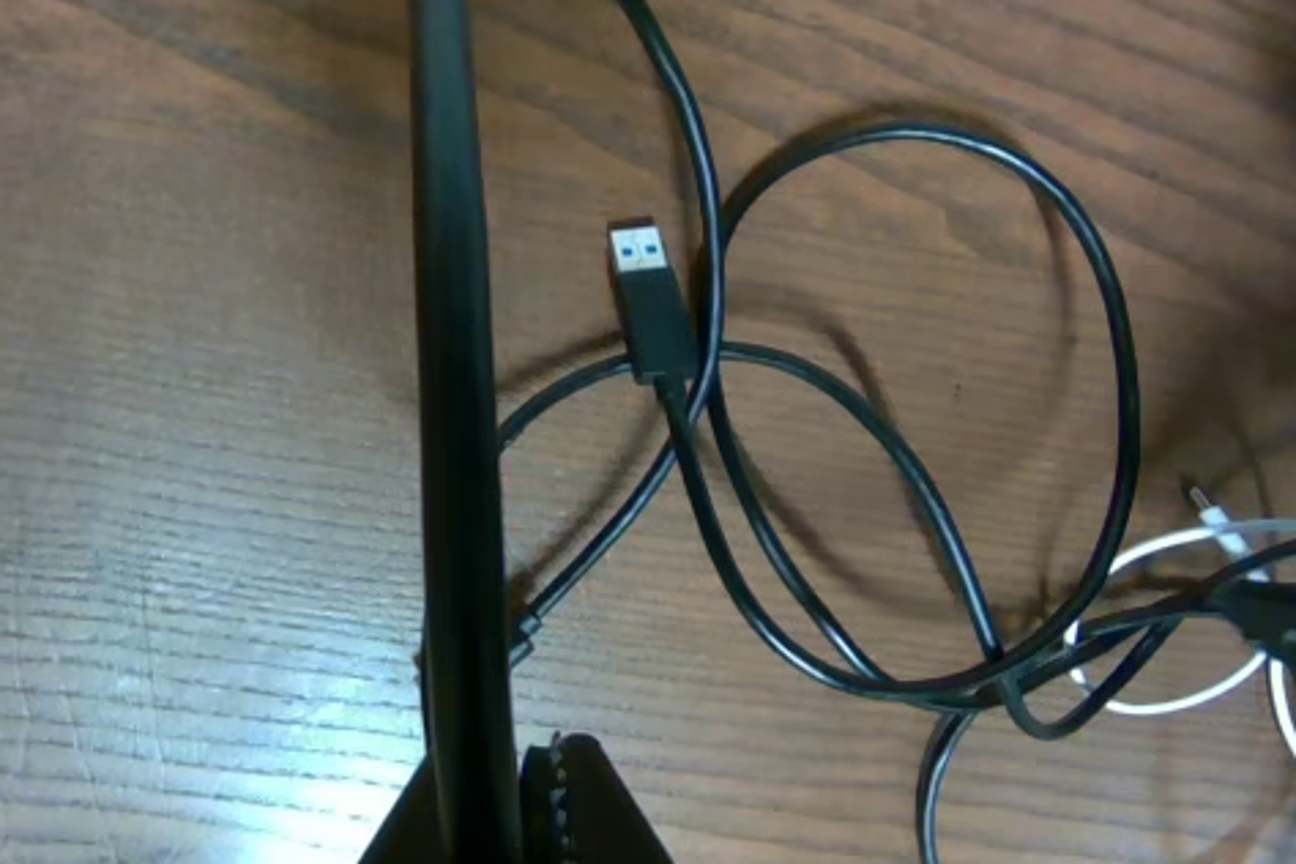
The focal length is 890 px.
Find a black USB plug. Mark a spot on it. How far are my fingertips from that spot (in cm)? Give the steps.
Where the fingertips would meet: at (510, 788), depth ≈ 9.5 cm
Black USB plug: at (649, 291), depth ≈ 21.8 cm
Forward = object depth - fingertip depth = 21.8 - 9.5 = 12.3 cm
Right of the fingertips ≈ 3.3 cm
Down from the fingertips ≈ -7.9 cm
Total distance = sqrt(forward^2 + right^2 + down^2) = sqrt(12.3^2 + 3.3^2 + (-7.9)^2) = 15.0 cm
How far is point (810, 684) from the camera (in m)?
0.254
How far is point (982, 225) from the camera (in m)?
0.239
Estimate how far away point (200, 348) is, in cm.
20.5
